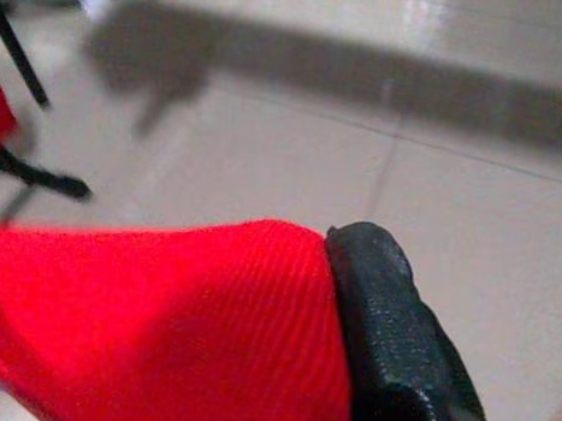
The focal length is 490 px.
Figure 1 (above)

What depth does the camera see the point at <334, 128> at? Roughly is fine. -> 1050 mm
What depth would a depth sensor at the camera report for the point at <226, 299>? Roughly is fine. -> 67 mm
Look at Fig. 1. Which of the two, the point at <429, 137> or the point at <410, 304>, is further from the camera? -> The point at <429, 137>
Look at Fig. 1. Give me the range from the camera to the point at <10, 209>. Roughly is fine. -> 968 mm
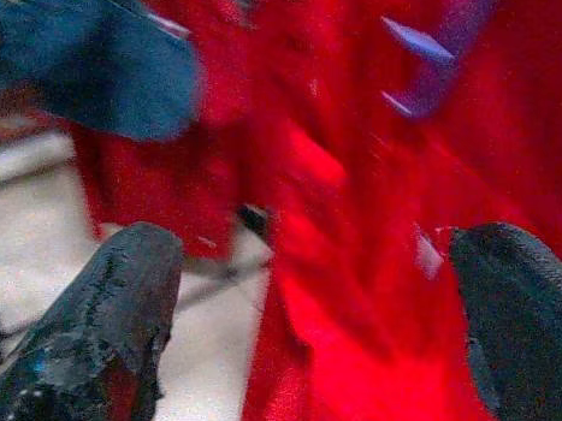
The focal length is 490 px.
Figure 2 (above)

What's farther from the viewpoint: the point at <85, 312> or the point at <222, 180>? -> The point at <222, 180>
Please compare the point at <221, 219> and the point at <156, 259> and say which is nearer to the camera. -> The point at <156, 259>
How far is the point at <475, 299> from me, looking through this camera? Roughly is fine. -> 90 mm
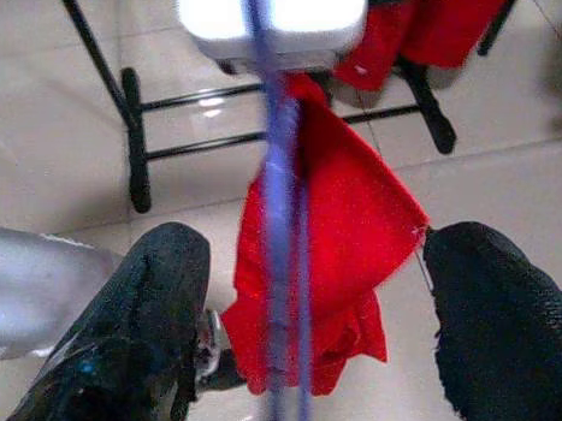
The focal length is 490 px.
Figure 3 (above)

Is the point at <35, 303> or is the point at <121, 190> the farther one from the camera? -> The point at <121, 190>
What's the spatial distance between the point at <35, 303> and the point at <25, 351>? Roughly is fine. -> 39 mm
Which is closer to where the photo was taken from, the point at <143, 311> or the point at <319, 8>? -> The point at <143, 311>
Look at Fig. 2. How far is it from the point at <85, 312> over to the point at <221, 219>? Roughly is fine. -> 867 mm
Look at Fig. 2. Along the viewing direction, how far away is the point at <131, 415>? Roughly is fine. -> 69 mm
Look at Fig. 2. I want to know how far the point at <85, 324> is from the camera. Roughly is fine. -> 64 mm
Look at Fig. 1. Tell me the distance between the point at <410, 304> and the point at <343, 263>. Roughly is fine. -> 11 mm
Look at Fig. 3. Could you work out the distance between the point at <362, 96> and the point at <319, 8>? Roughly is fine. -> 992 mm
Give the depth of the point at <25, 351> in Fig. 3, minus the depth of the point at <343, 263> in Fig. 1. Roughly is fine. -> 267 mm
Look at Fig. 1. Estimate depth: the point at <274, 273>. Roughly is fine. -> 70 mm
